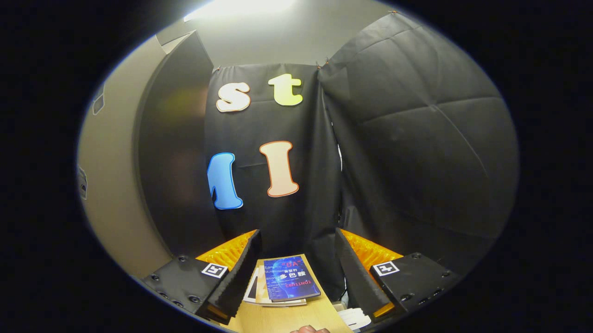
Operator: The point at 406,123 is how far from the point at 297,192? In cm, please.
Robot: 64.5
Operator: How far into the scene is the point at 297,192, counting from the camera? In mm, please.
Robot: 803
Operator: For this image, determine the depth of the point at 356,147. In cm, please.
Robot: 58.1
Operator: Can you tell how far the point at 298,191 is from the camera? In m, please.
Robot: 0.803
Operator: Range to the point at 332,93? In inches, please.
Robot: 25.9
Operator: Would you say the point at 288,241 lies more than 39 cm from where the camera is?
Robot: yes
